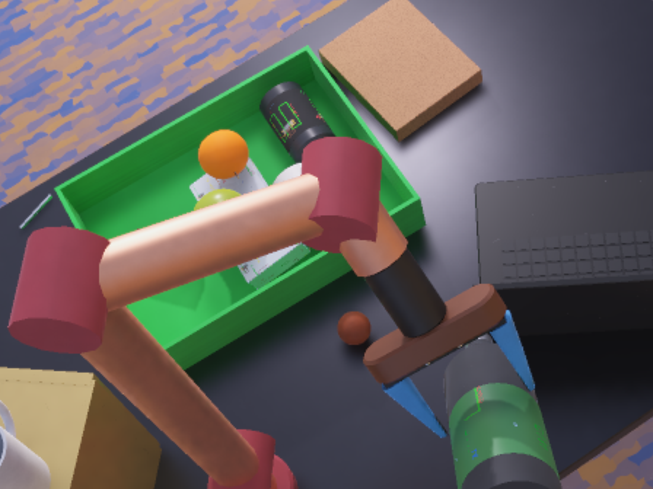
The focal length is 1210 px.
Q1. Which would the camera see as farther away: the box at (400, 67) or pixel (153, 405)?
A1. the box at (400, 67)

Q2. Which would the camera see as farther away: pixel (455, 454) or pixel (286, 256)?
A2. pixel (286, 256)

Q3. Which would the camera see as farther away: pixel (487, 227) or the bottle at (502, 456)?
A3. pixel (487, 227)

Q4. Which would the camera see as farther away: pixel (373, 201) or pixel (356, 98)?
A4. pixel (356, 98)

